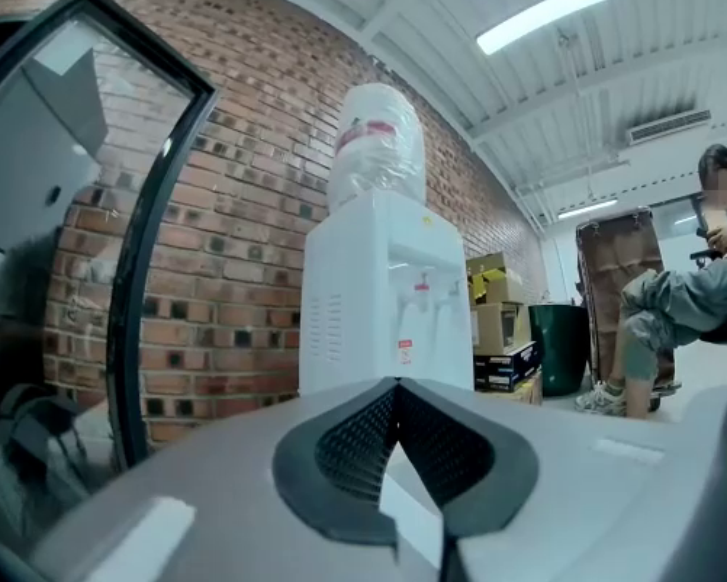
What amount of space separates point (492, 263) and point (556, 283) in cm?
459.9

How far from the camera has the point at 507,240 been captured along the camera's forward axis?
2172 mm

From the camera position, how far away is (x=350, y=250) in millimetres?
366

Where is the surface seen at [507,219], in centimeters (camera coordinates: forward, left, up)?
(233.2, -182.2, 89.7)

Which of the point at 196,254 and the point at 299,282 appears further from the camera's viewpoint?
the point at 299,282

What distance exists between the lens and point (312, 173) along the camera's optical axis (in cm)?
73.4

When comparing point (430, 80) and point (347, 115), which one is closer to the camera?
point (347, 115)

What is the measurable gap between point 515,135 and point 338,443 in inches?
146.48

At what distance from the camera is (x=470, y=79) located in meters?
1.533

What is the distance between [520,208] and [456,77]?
103.27 inches

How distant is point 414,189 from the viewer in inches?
18.39

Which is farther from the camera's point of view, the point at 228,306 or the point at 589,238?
the point at 589,238

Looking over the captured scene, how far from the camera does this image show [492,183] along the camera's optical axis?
2.224 m

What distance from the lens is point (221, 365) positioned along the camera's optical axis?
514 millimetres

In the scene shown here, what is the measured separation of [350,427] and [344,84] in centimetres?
140.0

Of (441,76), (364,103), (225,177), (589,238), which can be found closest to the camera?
(364,103)

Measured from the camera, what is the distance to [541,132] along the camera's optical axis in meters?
2.023

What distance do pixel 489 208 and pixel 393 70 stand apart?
1.590m

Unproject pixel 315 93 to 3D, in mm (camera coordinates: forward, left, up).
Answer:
(767, 247, 881)

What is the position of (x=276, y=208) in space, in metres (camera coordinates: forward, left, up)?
(0.646, 0.279, 0.255)

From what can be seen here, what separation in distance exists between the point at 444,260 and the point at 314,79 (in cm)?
108.1

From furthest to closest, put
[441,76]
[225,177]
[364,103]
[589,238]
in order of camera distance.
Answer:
[441,76] → [589,238] → [225,177] → [364,103]

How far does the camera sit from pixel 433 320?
42.7cm
